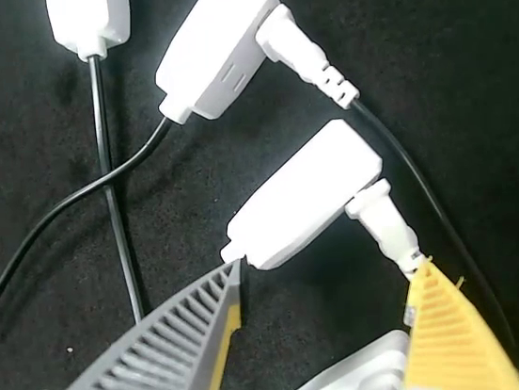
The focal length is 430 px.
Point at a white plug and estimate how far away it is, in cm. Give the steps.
Pixel: (89, 15)
Opposite edges: (51, 23), (129, 23)
Apparent span = 129 − 51 = 78 px
True span ≈ 3.1 cm
Depth = focal length × true span / apparent span = 430 × 3.1 / 78 = 17.1 cm
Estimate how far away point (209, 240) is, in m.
0.16
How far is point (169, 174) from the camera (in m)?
0.17
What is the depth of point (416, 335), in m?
0.10
